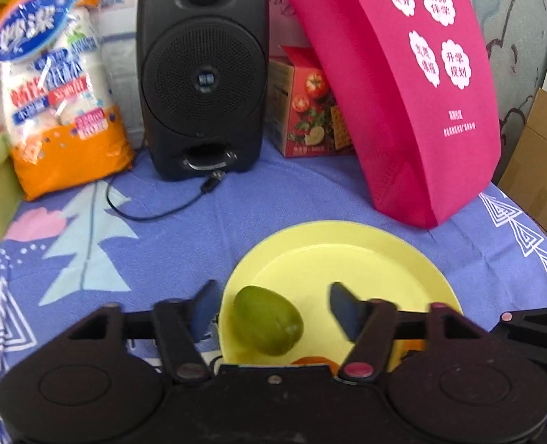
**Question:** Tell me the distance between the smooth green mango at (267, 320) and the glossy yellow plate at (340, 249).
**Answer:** approx. 11.2 centimetres

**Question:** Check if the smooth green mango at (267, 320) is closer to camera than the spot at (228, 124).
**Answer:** yes

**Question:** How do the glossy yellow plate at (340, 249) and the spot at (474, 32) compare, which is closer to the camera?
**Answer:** the glossy yellow plate at (340, 249)

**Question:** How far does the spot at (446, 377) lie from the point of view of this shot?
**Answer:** approx. 5.1 centimetres

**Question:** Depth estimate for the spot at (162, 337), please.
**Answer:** approx. 7.2 centimetres

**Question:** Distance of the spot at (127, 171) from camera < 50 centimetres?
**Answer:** yes

